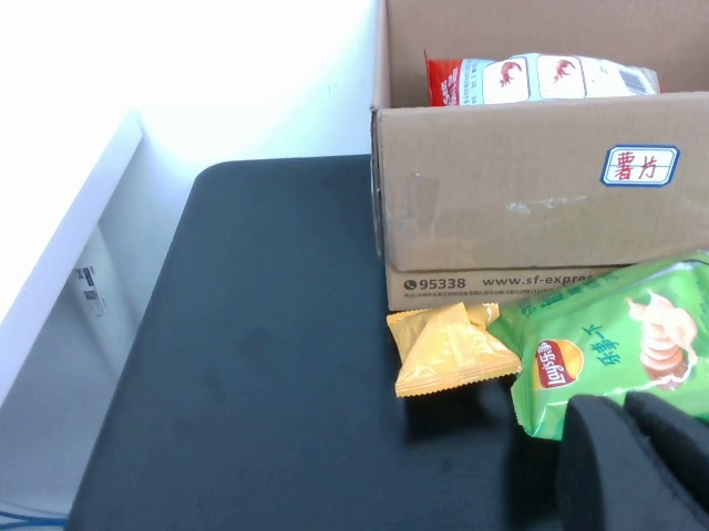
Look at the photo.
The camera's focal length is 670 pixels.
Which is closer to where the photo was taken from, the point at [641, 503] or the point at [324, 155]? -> point at [641, 503]
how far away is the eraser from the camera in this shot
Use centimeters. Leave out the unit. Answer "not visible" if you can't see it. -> not visible
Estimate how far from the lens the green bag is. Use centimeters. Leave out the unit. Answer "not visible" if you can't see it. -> 33.4
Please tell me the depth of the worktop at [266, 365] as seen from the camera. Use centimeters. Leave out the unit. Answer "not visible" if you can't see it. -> 41.7
